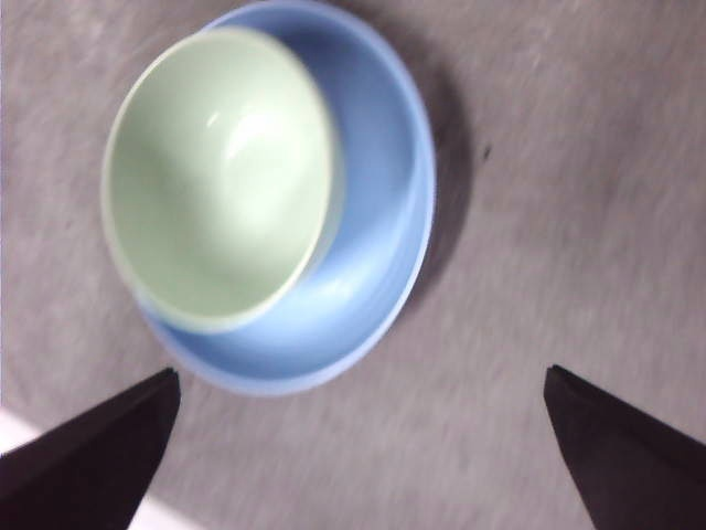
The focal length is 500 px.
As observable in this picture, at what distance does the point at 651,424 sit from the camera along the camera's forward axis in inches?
3.59

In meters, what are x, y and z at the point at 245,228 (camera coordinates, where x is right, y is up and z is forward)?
(-0.069, 0.021, 0.293)

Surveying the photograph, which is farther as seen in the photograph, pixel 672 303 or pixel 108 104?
pixel 108 104

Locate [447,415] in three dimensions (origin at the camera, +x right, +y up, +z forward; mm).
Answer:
(43, -77, 252)

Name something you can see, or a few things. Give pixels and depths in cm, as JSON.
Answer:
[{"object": "bowl", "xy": [222, 178], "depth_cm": 29.8}]

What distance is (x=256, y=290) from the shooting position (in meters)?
0.255

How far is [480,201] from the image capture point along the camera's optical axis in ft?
0.798

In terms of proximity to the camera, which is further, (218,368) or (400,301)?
(218,368)

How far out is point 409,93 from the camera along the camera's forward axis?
0.230 m

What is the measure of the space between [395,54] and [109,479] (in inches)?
9.14

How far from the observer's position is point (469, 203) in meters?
0.246

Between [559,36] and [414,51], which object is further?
[414,51]

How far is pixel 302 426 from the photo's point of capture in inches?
11.27

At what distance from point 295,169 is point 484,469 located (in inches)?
7.30

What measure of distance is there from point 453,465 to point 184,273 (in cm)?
17.3

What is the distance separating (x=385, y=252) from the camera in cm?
25.7

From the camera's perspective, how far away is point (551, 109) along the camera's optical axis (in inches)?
9.02

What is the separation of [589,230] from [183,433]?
0.268 metres
